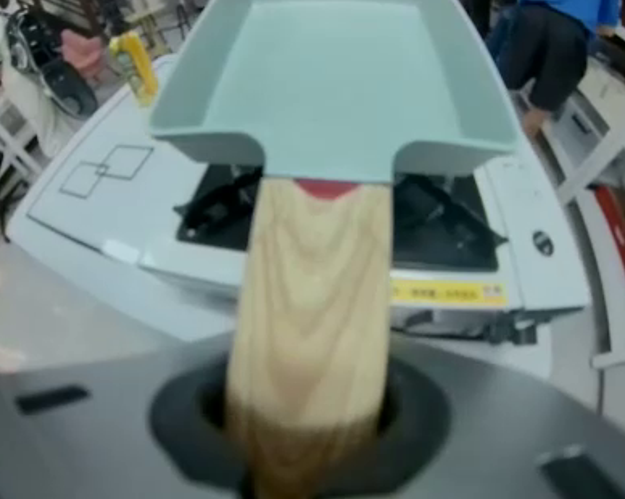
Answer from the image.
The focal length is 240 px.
What's the straight distance from point 413,23 over to the stove at pixel 488,237 (cm)? Format: JSON
=> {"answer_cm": 15.3}
Give the 3D distance separating point 509,272 and point 153,145. (in cm) Format: JSON
=> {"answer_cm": 45.1}
Quick one: depth of the stove at pixel 488,237 (cm)? Format: JSON
=> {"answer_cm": 12.1}
Which lies at the greater depth: point 153,145 or point 413,23? Format: JSON
=> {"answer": "point 153,145"}
